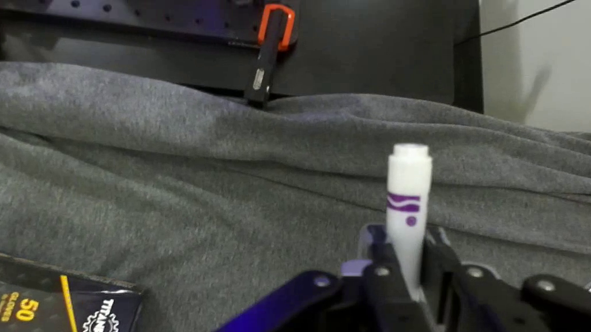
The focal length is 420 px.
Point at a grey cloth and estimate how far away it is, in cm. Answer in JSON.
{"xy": [139, 182], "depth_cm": 34.9}
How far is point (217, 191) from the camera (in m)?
0.360
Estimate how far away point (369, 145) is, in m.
0.370
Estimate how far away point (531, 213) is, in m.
0.404
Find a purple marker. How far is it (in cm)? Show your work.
Pixel: (409, 162)
Endpoints: (386, 219), (426, 221)
Size in pixels = sqrt((426 - 386)**2 + (221 - 219)**2) = 40 px
True size ~ 1.5 cm
Distance = focal length * true size / size in pixels = 420 * 1.5 / 40 = 15.8 cm
